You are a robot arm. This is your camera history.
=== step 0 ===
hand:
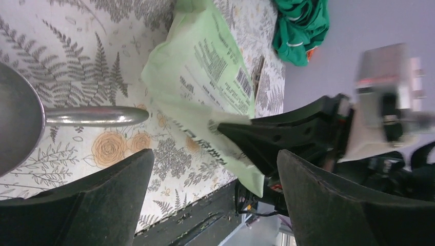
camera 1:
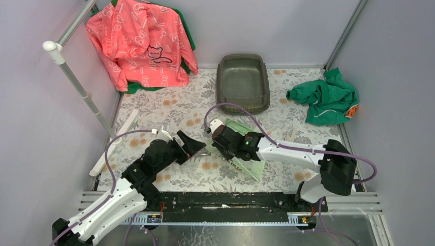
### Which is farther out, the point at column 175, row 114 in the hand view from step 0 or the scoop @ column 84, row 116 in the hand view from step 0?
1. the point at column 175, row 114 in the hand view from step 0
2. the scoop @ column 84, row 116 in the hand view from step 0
1.

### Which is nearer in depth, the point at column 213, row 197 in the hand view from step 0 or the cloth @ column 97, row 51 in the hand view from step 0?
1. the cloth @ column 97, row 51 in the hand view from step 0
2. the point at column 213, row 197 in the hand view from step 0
1.

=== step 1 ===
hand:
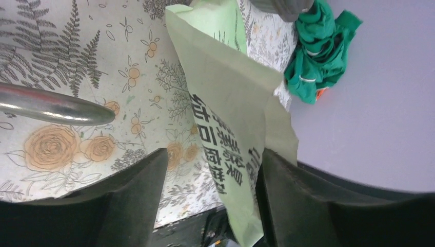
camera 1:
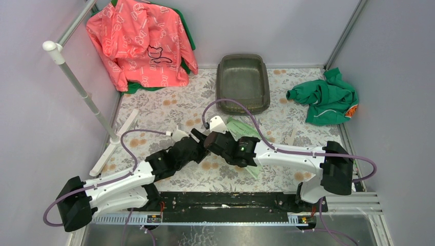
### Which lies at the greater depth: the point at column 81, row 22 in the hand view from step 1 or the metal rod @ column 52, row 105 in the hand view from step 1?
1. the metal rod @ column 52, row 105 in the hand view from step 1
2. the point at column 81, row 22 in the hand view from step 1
2.

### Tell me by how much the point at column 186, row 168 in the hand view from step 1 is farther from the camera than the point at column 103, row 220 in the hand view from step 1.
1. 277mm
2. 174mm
1.

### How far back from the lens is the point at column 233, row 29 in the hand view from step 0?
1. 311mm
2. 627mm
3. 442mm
3.

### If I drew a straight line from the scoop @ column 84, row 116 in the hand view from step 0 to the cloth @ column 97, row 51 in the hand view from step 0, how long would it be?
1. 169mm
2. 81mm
2.

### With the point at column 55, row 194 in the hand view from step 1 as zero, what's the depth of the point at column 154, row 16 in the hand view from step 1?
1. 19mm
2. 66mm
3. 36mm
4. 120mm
3.

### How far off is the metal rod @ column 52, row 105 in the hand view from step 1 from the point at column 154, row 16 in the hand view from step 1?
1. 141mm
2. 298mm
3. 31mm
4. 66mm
1.

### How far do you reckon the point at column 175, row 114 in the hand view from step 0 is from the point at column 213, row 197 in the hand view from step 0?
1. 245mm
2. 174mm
1.

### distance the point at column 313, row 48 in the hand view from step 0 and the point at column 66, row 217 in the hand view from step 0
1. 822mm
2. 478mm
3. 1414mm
1.

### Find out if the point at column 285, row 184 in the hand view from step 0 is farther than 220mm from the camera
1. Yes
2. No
2.

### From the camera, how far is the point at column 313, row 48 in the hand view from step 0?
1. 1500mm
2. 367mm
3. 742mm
3.

